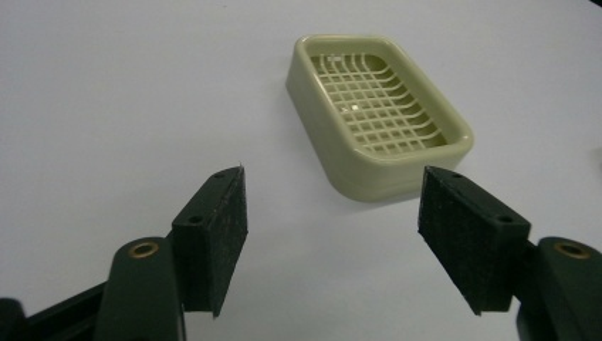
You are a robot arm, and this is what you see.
(1) Please report the distance between the lens and the soap dish seen at [376, 118].
Solution: Around 19.8 cm
(2) Distance of the spot at pixel [419, 262] from the lens?
Solution: Around 16.0 cm
(3) Under 4 cm from the camera, the spot at pixel [506, 237]?
Solution: No
